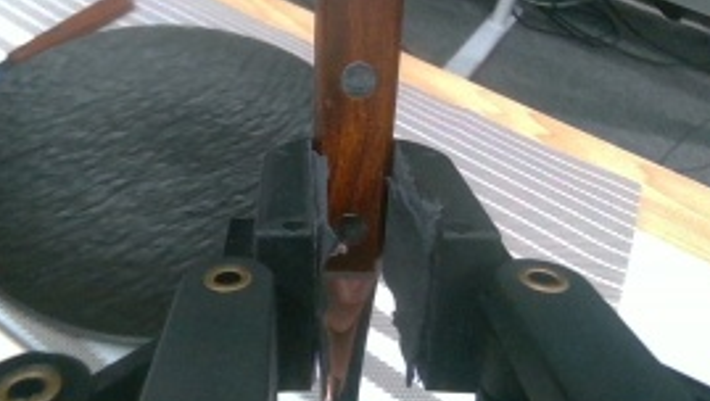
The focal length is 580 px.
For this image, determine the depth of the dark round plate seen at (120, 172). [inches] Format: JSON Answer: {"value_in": 10.9}
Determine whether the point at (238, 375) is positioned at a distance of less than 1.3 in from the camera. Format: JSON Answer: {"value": false}
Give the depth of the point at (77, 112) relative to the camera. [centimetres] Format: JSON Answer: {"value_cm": 29.2}
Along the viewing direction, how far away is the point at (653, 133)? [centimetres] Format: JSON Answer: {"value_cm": 151.0}
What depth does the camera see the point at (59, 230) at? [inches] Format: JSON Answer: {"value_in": 9.7}
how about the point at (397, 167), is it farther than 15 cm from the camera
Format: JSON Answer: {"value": false}
